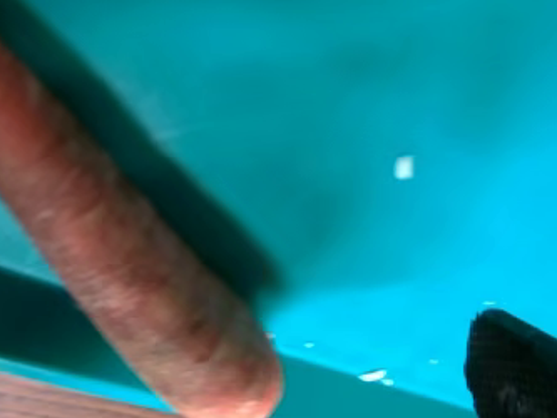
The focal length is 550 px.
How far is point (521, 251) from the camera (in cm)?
14.2
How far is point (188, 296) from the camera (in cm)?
10.9
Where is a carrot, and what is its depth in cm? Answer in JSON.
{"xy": [181, 328], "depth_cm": 10.7}
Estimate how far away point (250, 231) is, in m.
0.126
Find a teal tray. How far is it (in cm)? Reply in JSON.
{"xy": [270, 72], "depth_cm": 10.5}
